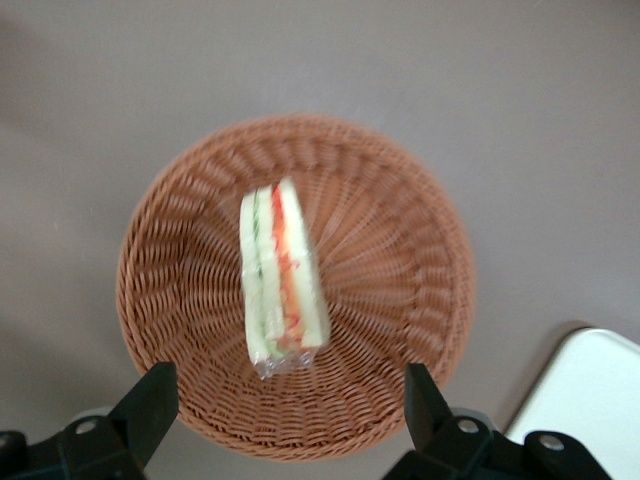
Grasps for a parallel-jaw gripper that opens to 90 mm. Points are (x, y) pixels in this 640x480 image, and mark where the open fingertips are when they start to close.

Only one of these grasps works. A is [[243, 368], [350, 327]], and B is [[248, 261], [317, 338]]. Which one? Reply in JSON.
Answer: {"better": "A", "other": "finger_hits_object"}

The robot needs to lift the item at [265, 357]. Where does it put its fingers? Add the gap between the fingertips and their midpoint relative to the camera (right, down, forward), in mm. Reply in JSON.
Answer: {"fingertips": [[231, 299], [331, 288]], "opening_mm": 70, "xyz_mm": [-29, 34, 272]}

